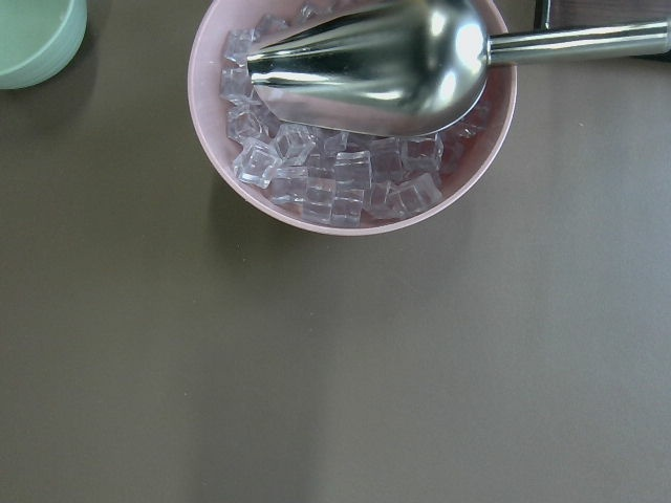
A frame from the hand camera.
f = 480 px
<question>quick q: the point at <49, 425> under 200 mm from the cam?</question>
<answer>No</answer>
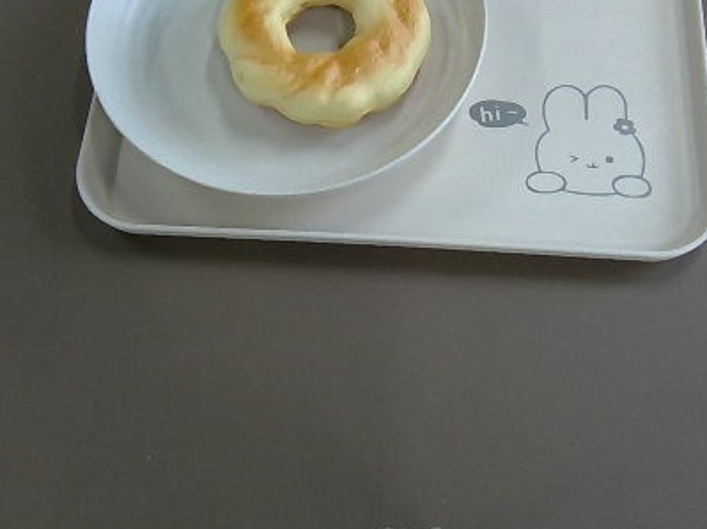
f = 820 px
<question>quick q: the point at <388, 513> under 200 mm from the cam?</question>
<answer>No</answer>
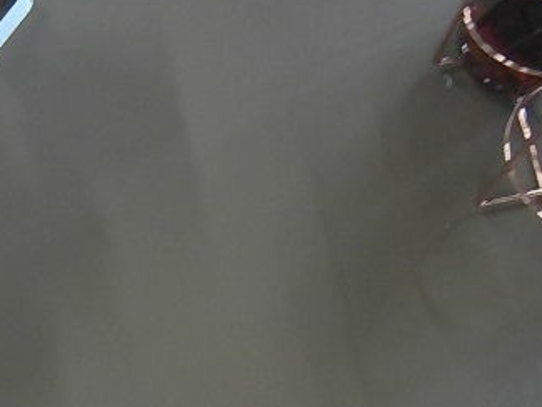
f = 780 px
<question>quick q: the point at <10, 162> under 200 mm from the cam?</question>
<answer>No</answer>
